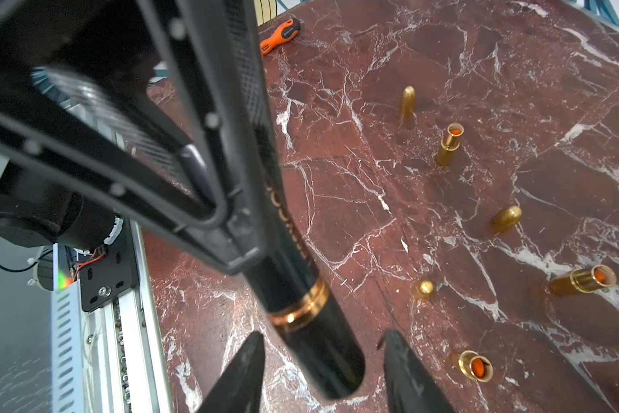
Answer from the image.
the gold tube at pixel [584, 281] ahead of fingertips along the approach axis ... 0.11 m.
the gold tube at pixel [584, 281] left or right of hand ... Right.
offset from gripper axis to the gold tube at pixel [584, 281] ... Right 0.22 m / down 0.08 m.
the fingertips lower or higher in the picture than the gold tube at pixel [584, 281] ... Lower.
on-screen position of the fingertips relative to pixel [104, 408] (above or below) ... Above.
